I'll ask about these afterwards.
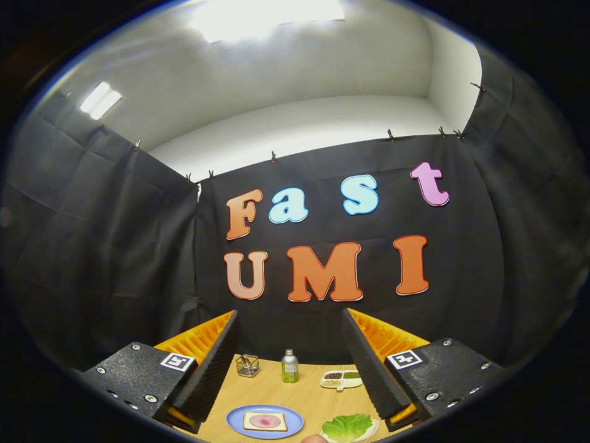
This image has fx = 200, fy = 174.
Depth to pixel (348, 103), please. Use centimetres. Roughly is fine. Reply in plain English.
The camera is separated from pixel (348, 103) by 241 cm.
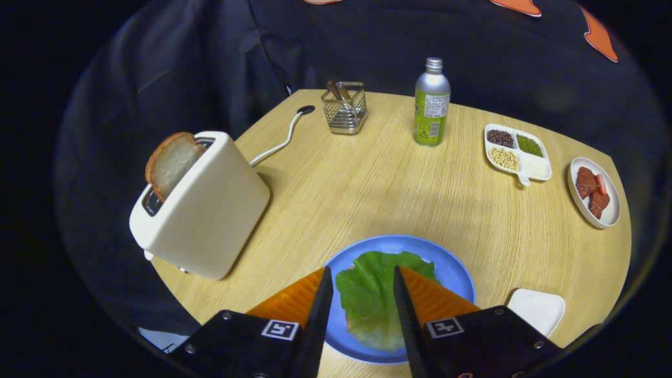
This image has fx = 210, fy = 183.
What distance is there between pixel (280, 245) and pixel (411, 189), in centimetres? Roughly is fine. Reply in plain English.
The vector from pixel (280, 245) to pixel (411, 189) has a length of 24 cm.
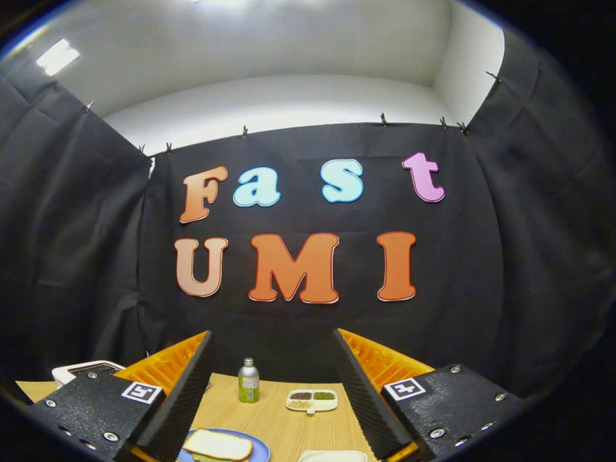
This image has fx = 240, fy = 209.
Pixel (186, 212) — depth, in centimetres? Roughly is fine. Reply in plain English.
Seen from the camera, pixel (186, 212) lies at a depth of 111 cm.
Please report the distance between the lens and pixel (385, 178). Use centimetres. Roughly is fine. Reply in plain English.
The distance between the lens and pixel (385, 178) is 103 cm.
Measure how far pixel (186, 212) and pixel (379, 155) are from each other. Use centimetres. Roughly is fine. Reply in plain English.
The distance separating pixel (186, 212) and pixel (379, 155) is roughly 103 cm.
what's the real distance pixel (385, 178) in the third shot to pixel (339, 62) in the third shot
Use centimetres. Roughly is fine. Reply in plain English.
From pixel (385, 178) in the third shot to pixel (339, 62) in the third shot it is 253 cm.
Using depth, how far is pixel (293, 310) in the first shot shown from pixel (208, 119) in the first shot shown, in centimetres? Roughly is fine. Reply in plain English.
Straight-line distance, pixel (293, 310) in the first shot shown to pixel (208, 119) in the first shot shown: 320 cm.
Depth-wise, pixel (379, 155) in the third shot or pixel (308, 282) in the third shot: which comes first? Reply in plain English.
Between pixel (379, 155) in the third shot and pixel (308, 282) in the third shot, the one that comes first in depth is pixel (308, 282) in the third shot.
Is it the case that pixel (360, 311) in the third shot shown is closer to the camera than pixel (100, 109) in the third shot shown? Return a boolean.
True
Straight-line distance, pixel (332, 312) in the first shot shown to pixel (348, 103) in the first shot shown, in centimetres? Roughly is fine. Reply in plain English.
Measured in 3D, the distance from pixel (332, 312) in the first shot shown to pixel (348, 103) in the first shot shown is 300 cm.
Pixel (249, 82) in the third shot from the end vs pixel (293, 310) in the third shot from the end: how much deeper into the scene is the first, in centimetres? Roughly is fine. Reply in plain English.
Measured from the camera, pixel (249, 82) in the third shot from the end sits behind pixel (293, 310) in the third shot from the end by 114 cm.
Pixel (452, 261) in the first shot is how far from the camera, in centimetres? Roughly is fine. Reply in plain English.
The depth of pixel (452, 261) in the first shot is 72 cm.
